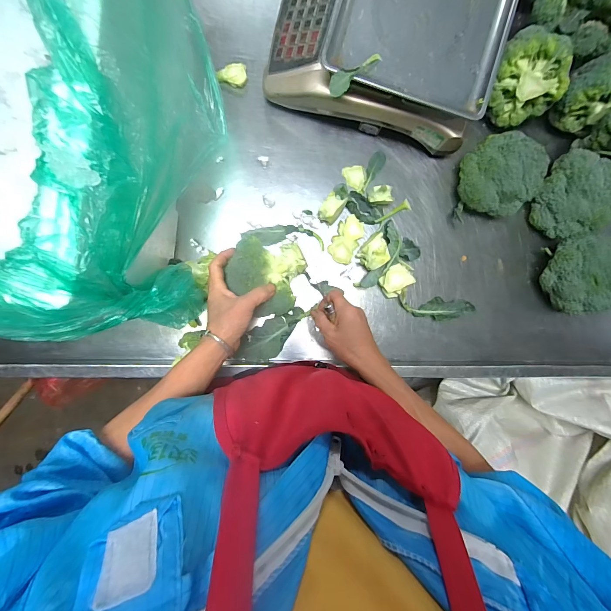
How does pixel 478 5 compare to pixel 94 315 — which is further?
pixel 478 5

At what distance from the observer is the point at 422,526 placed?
199mm

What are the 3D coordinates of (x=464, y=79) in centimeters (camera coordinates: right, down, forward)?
(22.8, -32.4, 45.2)

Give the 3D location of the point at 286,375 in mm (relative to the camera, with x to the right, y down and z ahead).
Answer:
(-23, 81, 365)

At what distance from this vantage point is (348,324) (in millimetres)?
427

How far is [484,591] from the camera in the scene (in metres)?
0.172

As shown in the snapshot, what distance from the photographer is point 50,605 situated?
5.62 inches

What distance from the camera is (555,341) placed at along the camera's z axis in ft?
1.981

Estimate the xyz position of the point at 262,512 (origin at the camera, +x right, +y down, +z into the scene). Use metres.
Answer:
(-0.025, 0.118, 0.179)

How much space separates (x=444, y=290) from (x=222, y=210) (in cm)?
42.2

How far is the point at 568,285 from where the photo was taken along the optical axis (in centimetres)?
51.8

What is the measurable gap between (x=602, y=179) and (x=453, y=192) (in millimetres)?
210

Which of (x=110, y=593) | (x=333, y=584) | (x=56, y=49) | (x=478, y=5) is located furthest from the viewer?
(x=478, y=5)

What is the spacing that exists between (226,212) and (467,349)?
1.644 ft

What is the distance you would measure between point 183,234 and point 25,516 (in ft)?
1.347

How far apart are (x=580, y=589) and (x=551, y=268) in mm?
489

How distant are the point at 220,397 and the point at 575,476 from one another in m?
0.818

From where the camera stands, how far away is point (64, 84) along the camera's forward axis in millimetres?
262

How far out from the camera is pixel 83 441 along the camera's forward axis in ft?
0.965

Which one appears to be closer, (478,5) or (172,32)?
(172,32)

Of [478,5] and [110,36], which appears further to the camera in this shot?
[478,5]

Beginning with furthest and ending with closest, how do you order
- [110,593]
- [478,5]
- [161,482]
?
[478,5]
[161,482]
[110,593]

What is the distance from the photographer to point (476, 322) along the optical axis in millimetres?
575
